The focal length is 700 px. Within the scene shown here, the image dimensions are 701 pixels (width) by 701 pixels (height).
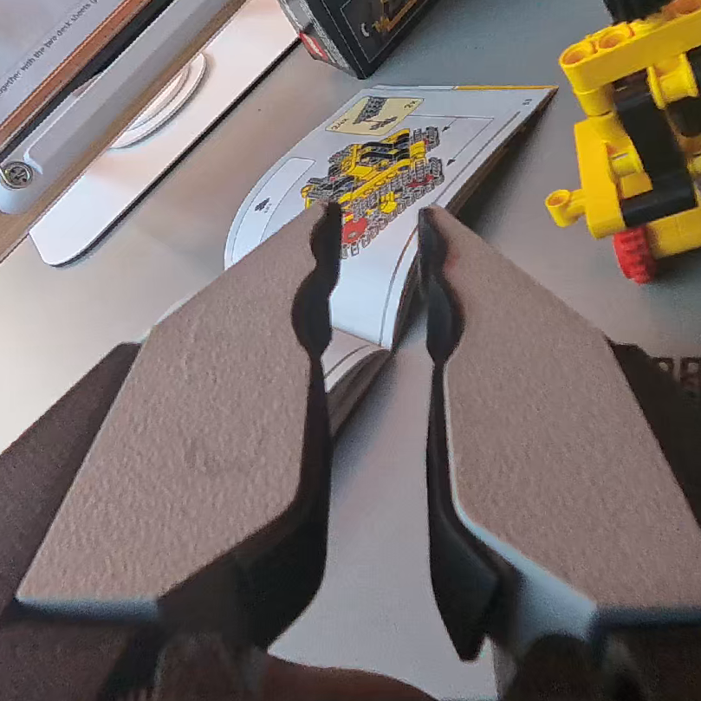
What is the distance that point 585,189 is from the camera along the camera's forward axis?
6.42 inches

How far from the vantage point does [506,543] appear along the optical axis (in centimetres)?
7.1

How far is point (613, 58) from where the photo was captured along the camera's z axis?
0.450ft

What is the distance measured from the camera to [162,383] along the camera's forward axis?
3.57 inches
